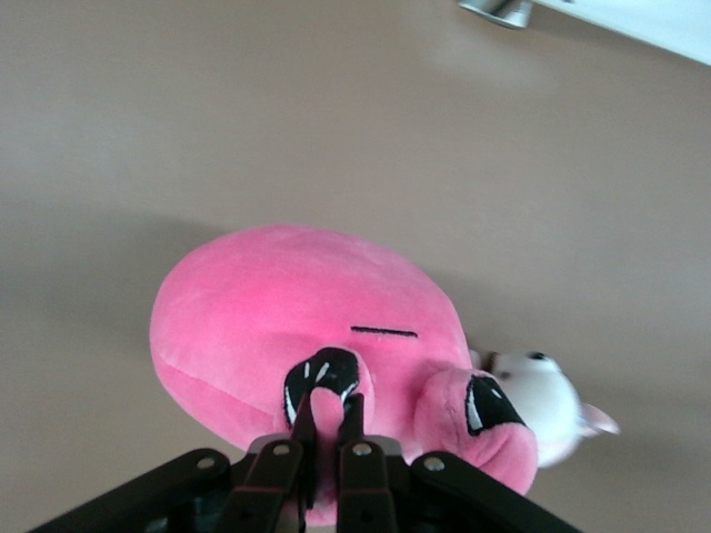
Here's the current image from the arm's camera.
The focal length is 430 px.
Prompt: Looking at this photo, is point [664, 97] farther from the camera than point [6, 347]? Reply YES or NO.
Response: YES

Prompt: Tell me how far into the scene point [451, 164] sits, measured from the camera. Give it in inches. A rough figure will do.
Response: 20

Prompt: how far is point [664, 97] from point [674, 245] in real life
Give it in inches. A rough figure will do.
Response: 8

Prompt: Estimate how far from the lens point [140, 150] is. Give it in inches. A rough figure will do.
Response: 18

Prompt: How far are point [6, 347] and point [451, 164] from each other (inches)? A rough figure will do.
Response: 21

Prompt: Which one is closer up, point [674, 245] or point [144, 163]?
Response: point [144, 163]

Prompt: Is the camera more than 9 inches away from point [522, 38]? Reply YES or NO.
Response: YES

